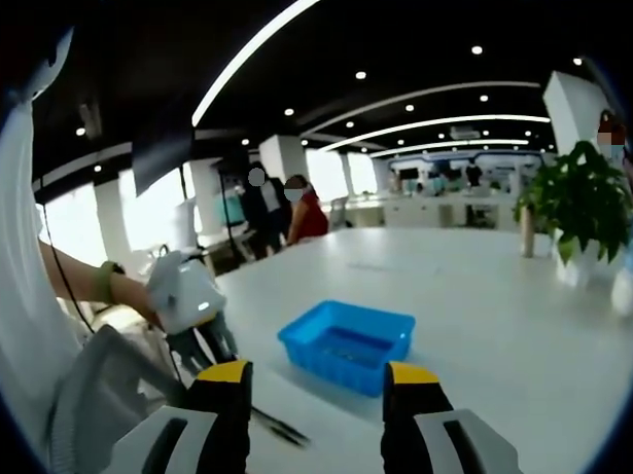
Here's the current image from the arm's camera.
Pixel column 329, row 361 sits 23.4 cm from the camera.
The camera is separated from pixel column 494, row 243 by 63.4 cm.
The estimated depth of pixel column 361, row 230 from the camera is 123.8 cm.
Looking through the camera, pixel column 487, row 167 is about 375.4 cm away.
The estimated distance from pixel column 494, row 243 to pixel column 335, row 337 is 73.2 cm.
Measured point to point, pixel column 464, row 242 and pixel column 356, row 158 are 480.9 cm apart.
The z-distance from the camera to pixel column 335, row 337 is 34.1 cm.
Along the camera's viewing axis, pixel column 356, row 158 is 509.8 cm out.
